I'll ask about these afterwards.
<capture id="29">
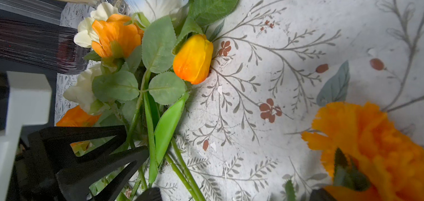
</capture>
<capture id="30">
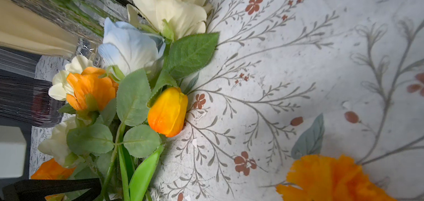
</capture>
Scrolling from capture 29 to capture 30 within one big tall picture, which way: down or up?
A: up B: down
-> A
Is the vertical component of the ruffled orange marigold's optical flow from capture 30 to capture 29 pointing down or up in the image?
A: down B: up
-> B
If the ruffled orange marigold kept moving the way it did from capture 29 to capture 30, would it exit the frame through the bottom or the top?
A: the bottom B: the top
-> A
